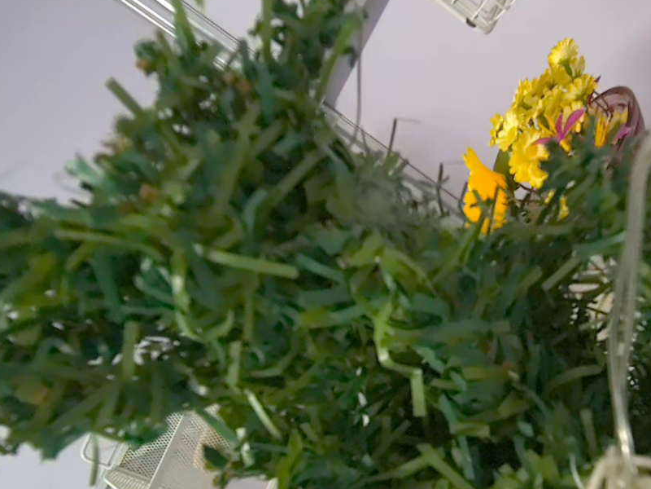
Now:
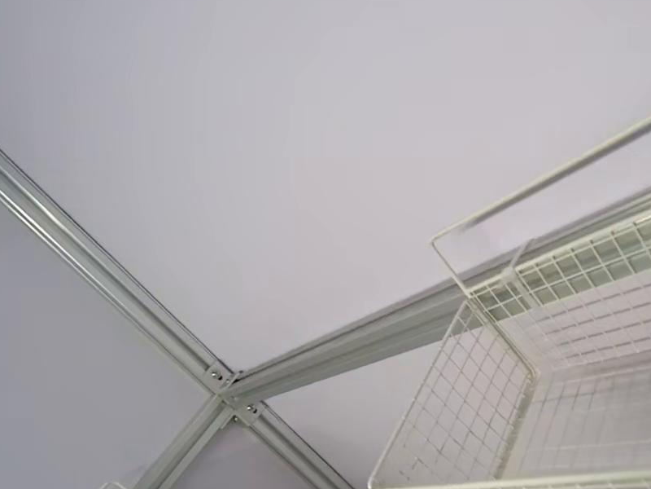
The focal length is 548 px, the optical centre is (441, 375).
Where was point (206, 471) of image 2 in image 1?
hidden
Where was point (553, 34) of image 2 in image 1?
out of view
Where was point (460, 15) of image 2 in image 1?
out of view
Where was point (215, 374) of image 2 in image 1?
hidden
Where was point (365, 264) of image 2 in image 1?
out of view
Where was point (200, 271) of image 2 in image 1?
out of view
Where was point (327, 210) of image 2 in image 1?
out of view
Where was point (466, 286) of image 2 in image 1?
out of view
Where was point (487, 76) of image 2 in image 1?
out of view
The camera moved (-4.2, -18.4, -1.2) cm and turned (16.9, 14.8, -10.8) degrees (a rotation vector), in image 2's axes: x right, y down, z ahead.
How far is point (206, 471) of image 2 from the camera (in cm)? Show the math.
In image 1: hidden, so can't triangulate
Depth ≈ 71.1 cm
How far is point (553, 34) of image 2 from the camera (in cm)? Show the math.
In image 1: out of view, so can't triangulate
Depth ≈ 25.8 cm
